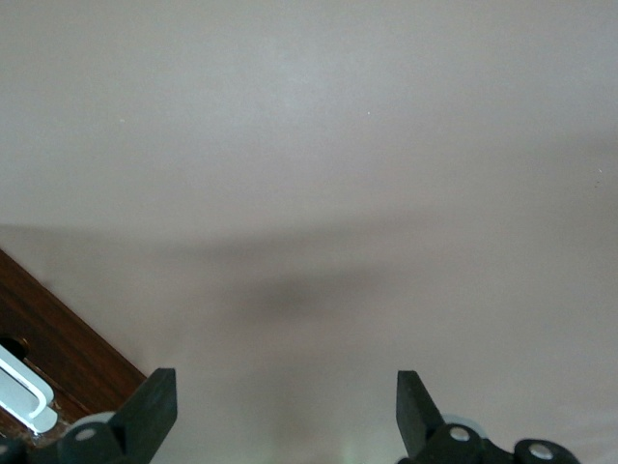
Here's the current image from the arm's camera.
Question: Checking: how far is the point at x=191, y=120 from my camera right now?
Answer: The depth is 502 mm.

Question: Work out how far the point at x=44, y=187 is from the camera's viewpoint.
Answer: That's 520 mm.

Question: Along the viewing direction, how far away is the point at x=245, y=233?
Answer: I'd estimate 548 mm.

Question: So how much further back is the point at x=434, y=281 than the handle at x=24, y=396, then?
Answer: 160 mm farther.

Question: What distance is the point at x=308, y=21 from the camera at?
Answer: The depth is 474 mm.

